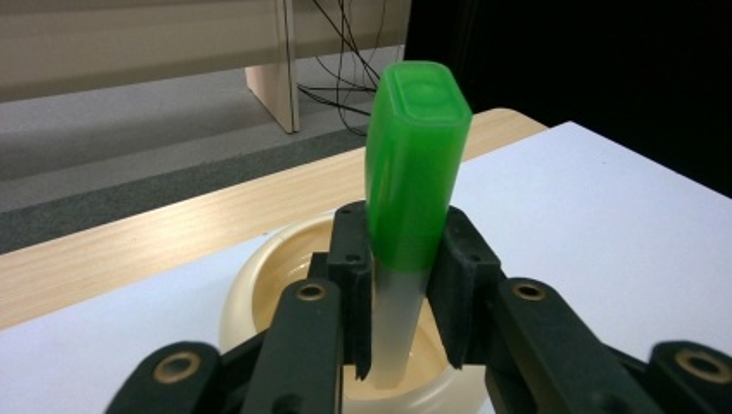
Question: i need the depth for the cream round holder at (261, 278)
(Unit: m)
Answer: 0.145

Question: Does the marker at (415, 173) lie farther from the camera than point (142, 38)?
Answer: No.

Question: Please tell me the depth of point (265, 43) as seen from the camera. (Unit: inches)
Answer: 60.9

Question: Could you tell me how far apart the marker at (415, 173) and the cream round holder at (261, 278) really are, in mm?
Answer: 93

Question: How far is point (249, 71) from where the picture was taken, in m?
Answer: 2.094

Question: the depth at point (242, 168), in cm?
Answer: 161.4

